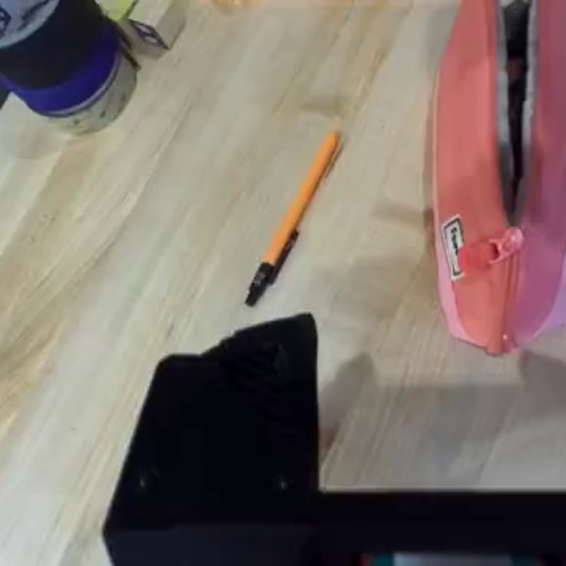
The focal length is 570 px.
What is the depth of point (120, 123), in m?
0.49
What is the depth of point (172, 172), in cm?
46.2
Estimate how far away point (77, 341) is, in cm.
44.0
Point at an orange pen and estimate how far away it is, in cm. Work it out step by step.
Location: (294, 213)
Endpoints: (248, 306), (338, 133)
Size in pixels = sqrt((338 - 248)^2 + (306 - 133)^2) = 195 px
Physical size ≈ 14.6 cm
Depth = focal length * physical size / size in pixels = 570 * 14.6 / 195 = 42.7 cm
